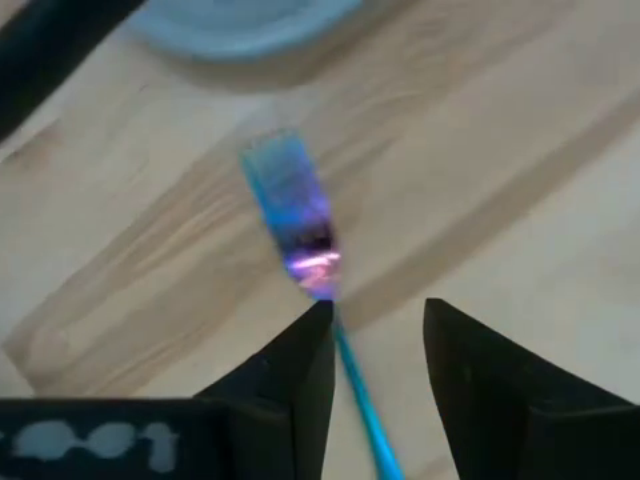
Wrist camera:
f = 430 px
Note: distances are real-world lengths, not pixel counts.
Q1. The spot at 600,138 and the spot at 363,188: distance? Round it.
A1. About 11 cm, straight-line.

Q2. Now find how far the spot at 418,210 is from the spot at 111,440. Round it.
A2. Roughly 16 cm in a straight line.

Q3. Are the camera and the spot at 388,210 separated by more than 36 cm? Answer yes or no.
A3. No.

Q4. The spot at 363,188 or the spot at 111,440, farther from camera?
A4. The more distant is the spot at 363,188.

